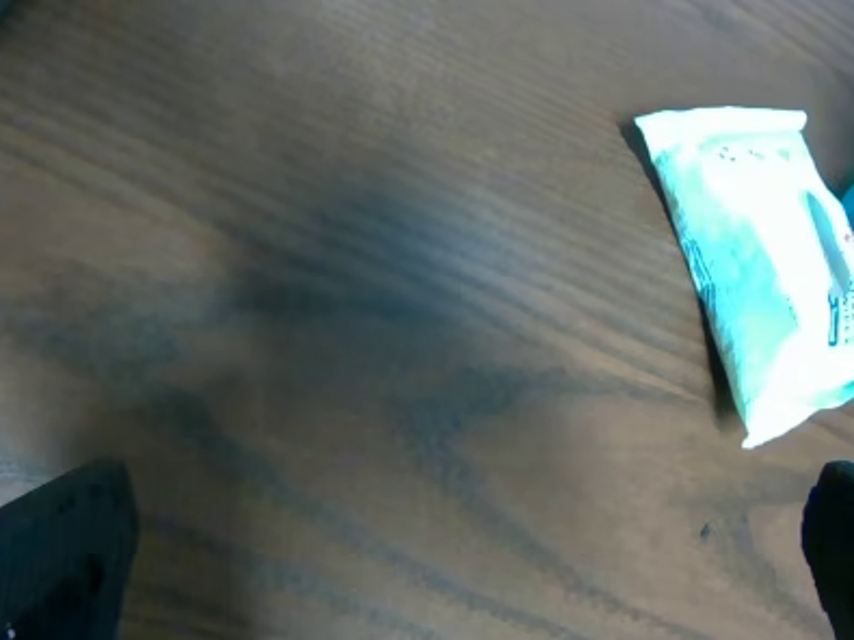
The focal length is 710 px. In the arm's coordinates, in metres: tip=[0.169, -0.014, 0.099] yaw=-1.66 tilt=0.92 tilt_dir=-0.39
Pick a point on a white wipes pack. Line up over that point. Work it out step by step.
White wipes pack: at (779, 275)
Spot straight below the gripper: (313, 523)
Error right in the image: about 0.140 m
Error up in the image: about 0.080 m
Image right, in the arm's axes = (cos(yaw), sin(yaw)) = (cos(-1.66), sin(-1.66)) = (-0.089, -0.996)
Image up, in the arm's axes = (-sin(yaw), cos(yaw)) = (0.996, -0.089)
Move = error right * image right + error up * image up = 0.140 * (-0.089, -0.996) + 0.080 * (0.996, -0.089) = (0.067, -0.147) m
New position = tip + move = (0.169, -0.014) + (0.067, -0.147) = (0.236, -0.161) m
Distance to move = sqrt(0.067^2 + (-0.147)^2) = 0.162 m
Lined up before the move (within 0.02 m)? 0.162 >= 0.02, so no
